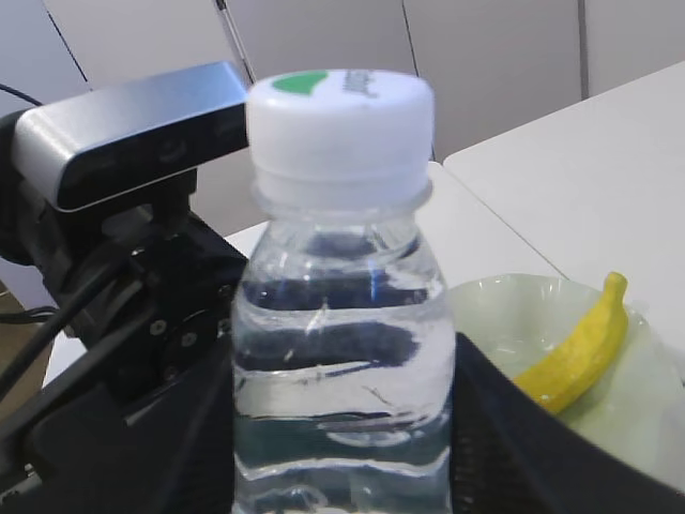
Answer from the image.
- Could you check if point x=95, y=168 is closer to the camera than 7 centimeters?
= No.
